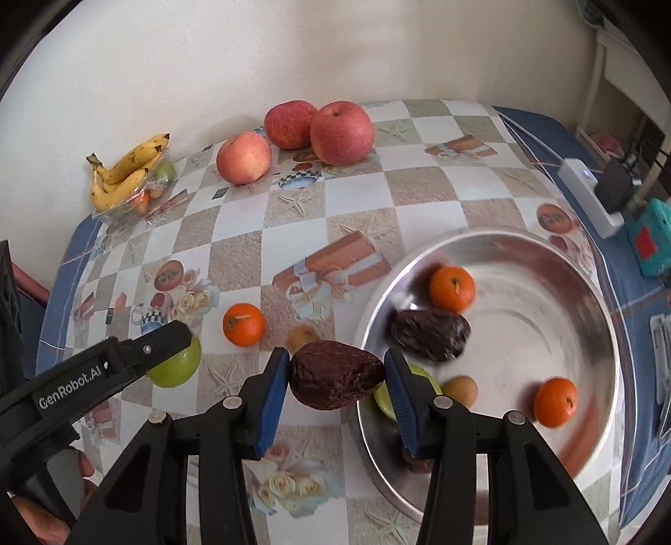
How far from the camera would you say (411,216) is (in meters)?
0.218

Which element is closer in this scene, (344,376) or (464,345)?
(344,376)

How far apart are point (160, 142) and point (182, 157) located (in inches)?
4.02

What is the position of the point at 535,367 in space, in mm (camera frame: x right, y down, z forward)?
(159, 63, 150)

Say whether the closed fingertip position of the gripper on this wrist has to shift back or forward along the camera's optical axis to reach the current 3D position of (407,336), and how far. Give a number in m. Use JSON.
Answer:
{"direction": "forward", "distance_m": 0.037}

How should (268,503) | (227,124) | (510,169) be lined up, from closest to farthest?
(268,503) < (510,169) < (227,124)

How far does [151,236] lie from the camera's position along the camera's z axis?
29.6 centimetres

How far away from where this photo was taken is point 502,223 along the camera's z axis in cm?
19.8

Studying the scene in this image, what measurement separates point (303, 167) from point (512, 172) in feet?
0.829

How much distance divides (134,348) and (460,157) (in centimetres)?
34.1

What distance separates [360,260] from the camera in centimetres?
21.4

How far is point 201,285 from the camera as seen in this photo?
24.0 cm

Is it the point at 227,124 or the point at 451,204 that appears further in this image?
the point at 227,124

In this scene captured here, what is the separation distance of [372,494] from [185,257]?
11.58 inches

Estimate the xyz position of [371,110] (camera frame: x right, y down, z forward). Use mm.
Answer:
(55, -264, 314)

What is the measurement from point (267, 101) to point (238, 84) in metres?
0.059

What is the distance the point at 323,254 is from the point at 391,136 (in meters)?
0.200

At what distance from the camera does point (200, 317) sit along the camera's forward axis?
0.225m

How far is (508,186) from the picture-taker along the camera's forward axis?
0.211 m

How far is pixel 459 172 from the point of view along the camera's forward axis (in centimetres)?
23.3

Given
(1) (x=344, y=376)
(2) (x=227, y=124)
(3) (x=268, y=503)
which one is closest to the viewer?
(1) (x=344, y=376)

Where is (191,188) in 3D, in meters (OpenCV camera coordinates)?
(-0.217, -0.152, 0.328)

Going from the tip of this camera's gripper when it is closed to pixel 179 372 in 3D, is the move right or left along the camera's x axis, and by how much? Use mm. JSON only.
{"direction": "left", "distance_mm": 82}

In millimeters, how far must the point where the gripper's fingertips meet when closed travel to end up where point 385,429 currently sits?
68

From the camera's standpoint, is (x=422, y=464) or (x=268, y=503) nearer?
(x=422, y=464)

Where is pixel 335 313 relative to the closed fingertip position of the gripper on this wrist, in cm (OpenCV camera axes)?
(0.0, -1.7, 7.3)

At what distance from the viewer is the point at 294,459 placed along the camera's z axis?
159 millimetres
